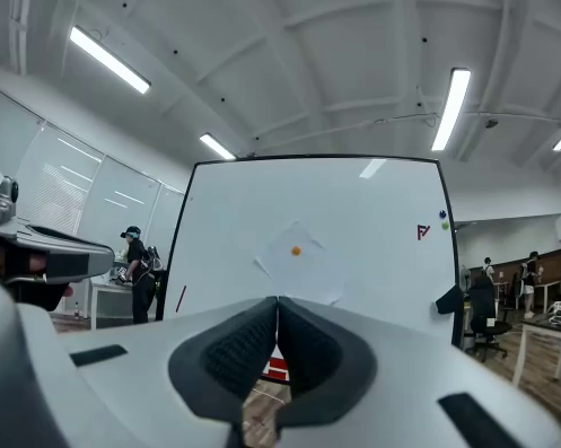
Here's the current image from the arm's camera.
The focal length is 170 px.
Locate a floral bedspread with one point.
not in frame
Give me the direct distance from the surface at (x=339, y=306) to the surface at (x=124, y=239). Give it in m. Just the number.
3.3
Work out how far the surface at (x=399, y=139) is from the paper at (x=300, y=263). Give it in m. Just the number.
3.7
